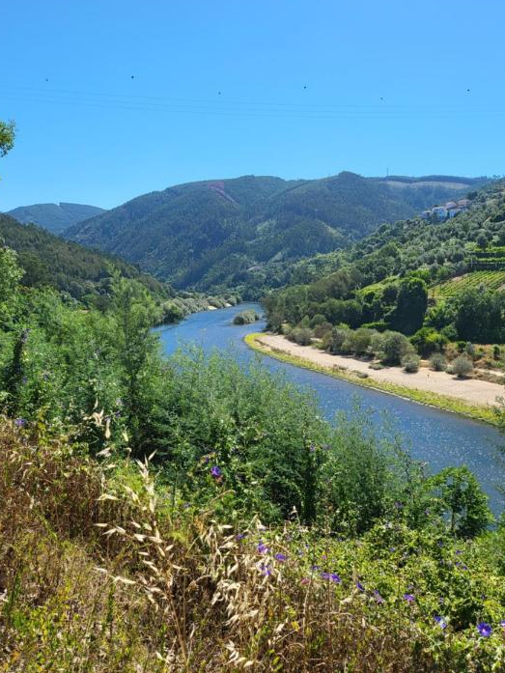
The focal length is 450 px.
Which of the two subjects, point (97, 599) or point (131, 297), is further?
point (131, 297)

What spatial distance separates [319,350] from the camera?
61.7m

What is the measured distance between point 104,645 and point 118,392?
16.0 ft

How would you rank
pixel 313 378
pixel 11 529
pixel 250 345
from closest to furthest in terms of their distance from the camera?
pixel 11 529, pixel 313 378, pixel 250 345

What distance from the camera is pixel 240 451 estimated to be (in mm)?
5908

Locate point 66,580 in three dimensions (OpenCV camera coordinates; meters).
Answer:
(-0.84, 1.10, 2.08)

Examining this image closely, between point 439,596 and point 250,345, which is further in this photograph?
point 250,345

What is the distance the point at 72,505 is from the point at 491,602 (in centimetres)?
258

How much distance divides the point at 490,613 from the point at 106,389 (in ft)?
15.2

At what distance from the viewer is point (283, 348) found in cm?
6227

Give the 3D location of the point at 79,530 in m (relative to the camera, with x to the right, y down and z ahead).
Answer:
(-1.02, 1.15, 2.72)

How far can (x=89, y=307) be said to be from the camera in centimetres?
1357

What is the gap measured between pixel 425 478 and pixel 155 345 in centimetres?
627

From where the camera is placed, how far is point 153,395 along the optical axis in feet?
25.6

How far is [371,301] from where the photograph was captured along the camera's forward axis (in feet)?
234

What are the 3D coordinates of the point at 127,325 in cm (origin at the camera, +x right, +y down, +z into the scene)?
(-223, -19, 817)

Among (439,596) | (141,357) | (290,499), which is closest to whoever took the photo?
(439,596)

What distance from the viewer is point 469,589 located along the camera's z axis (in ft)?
9.20

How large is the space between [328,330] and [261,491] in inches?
2461

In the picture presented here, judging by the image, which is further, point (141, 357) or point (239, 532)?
point (141, 357)

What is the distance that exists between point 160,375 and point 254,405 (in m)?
1.85

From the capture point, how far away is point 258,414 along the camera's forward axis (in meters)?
7.85

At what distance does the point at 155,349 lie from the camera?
849 cm
